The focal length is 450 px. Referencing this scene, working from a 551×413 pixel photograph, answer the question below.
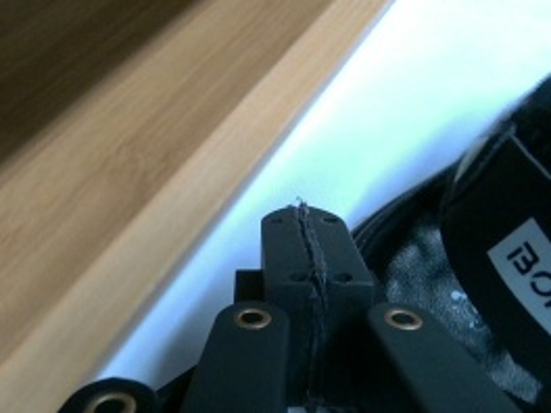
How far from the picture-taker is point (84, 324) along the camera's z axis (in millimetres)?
122

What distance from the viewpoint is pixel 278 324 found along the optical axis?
0.070 metres

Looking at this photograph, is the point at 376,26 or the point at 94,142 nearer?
the point at 94,142

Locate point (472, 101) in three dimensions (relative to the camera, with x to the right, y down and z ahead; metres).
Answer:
(0.079, -0.042, 0.186)

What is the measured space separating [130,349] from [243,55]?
0.410 ft

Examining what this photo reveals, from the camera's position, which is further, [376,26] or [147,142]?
[376,26]

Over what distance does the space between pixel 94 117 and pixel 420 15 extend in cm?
15.3

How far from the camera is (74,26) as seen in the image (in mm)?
199

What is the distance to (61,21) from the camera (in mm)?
201

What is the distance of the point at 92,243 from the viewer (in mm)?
142

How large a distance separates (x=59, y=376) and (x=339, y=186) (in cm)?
10.5

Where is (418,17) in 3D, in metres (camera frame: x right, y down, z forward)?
(0.066, -0.087, 0.213)

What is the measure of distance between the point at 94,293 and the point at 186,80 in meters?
0.095

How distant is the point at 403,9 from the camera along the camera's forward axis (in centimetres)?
21.6

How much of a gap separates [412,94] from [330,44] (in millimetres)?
39

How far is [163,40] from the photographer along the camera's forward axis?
195 mm

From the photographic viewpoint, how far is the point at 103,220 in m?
0.147

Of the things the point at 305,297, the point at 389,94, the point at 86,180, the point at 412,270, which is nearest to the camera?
the point at 305,297

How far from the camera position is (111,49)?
0.630ft

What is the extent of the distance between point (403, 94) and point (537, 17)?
0.086m

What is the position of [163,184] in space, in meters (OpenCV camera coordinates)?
(-0.039, -0.007, 0.155)

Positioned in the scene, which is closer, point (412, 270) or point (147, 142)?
point (412, 270)

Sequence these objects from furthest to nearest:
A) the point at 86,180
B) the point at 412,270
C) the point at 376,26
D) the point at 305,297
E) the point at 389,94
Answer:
the point at 376,26, the point at 389,94, the point at 86,180, the point at 412,270, the point at 305,297
